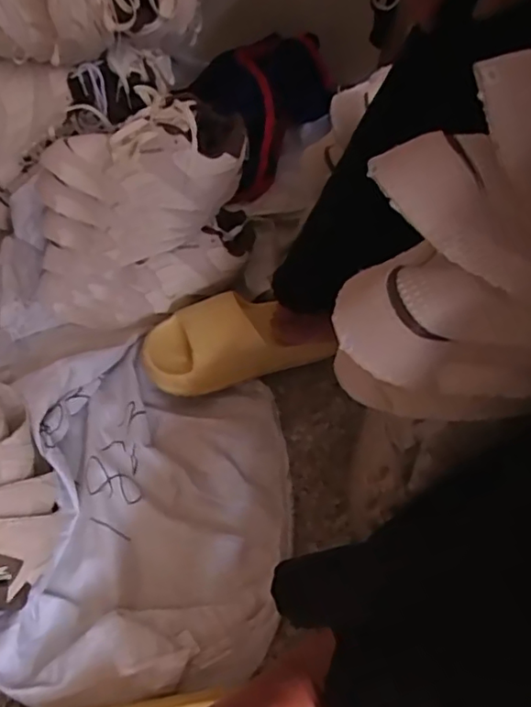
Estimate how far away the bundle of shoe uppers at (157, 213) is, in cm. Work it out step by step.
Endpoints: (145, 109), (145, 318)
Physical size ≈ 24.7 cm
Size in pixels = 318 - 109 = 209 px
Focal length ≈ 580 px
Distance = focal length × physical size / size in pixels = 580 × 24.7 / 209 = 68.5 cm
